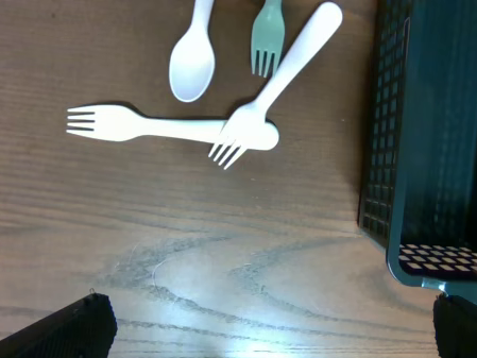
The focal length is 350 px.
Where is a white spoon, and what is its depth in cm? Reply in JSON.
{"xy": [193, 58], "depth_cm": 25.9}
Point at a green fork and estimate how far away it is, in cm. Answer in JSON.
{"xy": [269, 24], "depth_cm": 26.8}
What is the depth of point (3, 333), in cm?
26.3
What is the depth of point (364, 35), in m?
0.286
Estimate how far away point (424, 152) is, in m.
0.297
